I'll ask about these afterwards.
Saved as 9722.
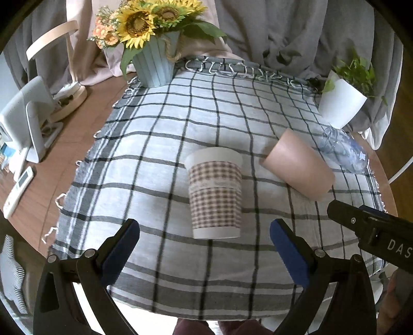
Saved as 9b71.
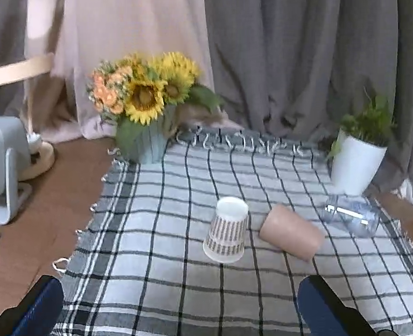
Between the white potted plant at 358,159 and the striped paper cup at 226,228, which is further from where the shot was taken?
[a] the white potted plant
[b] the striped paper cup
a
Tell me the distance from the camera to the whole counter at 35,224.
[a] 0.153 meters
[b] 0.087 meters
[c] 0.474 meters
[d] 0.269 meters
c
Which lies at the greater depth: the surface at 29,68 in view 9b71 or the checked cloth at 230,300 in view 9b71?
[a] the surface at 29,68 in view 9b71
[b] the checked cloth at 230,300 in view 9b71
a
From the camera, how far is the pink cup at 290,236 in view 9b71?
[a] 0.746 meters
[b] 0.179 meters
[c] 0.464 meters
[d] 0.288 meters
c
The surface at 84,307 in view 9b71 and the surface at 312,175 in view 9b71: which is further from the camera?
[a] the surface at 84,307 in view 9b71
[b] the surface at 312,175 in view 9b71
b
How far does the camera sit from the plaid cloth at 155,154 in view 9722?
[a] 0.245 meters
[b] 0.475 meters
a
